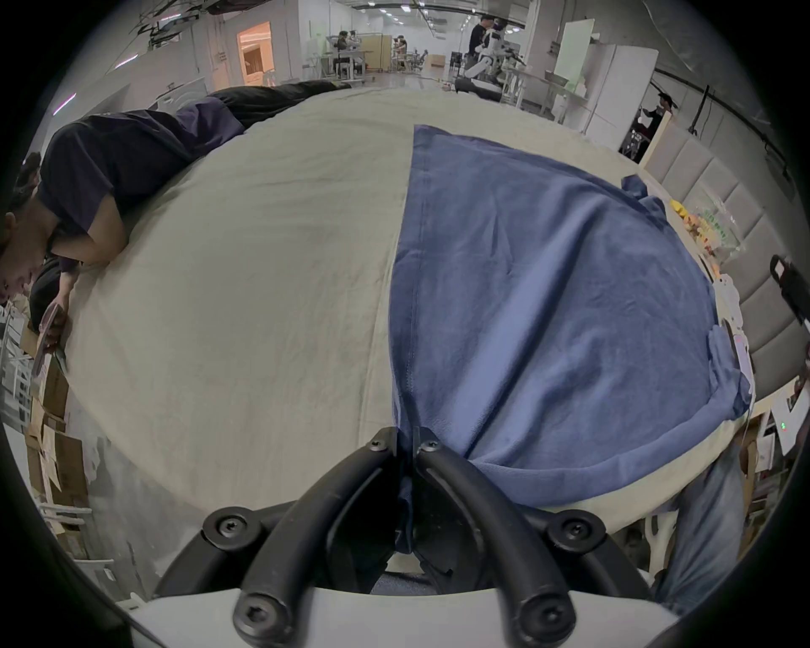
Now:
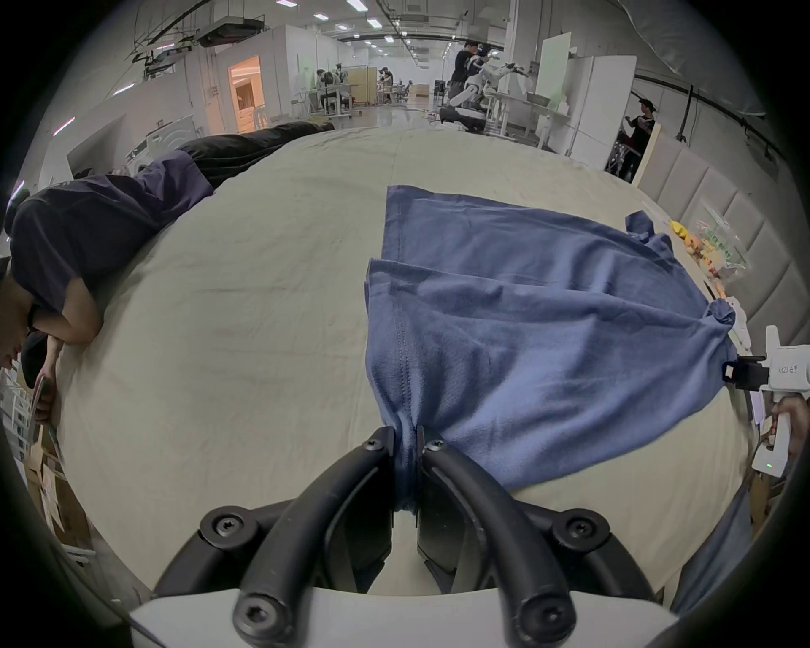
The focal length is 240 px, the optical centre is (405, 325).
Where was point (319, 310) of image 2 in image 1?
[362, 191]
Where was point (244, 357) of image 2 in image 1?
[297, 218]
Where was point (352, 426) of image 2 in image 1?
[392, 254]
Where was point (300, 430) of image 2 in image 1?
[346, 257]
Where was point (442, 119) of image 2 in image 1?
[457, 89]
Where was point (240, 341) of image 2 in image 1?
[292, 210]
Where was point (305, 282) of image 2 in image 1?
[349, 176]
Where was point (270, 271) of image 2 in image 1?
[317, 171]
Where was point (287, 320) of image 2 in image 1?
[335, 196]
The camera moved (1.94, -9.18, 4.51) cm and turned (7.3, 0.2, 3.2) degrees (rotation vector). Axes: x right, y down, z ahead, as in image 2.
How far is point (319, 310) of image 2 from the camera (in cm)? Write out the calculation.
Match in image 1: (362, 191)
Lens distortion: too large to triangulate
Depth ~ 18.5 cm
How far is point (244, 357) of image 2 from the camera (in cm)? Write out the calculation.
Match in image 1: (297, 218)
Lens distortion: too large to triangulate
Depth ~ 15.8 cm
